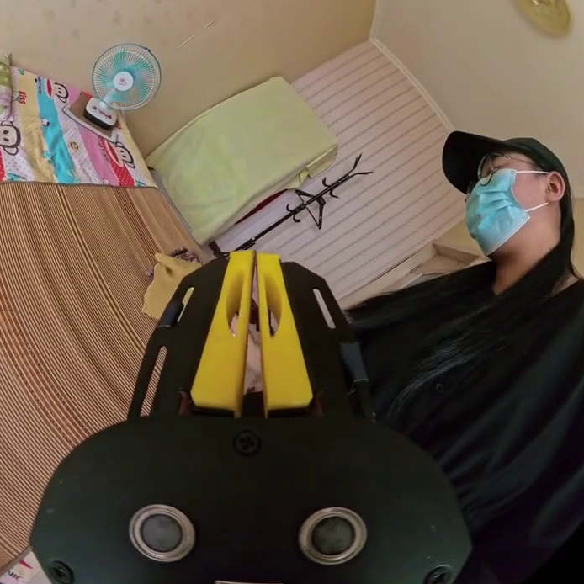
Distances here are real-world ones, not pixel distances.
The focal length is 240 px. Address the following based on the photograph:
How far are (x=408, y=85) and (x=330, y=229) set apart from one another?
2163 millimetres

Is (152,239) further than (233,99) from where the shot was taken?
No

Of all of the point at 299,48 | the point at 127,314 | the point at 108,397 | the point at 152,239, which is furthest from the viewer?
the point at 299,48

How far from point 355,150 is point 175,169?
6.447 feet

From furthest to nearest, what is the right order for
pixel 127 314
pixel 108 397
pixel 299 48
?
pixel 299 48, pixel 127 314, pixel 108 397

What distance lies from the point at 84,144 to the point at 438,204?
3326 millimetres

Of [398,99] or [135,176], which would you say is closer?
[135,176]

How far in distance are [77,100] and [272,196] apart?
1.984m

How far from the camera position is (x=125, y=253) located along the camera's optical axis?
760 mm

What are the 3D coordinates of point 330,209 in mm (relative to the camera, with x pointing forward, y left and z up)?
(2539, -445, 904)

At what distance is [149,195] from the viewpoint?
40.68 inches

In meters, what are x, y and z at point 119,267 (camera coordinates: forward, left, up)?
(0.709, 0.621, 0.074)

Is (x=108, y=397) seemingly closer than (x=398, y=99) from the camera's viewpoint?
Yes

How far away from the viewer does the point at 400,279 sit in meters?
2.774

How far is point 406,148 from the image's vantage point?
7.486 ft

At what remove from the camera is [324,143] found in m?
2.057

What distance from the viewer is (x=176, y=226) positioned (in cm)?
114.1

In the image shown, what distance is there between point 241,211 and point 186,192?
0.589 metres

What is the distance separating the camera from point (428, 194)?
243.6 centimetres

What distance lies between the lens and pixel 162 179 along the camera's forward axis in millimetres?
1930

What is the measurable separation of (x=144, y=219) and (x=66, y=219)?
41.6 cm

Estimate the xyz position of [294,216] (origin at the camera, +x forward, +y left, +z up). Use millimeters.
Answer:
(2510, -42, 820)

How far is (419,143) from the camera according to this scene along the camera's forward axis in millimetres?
2251
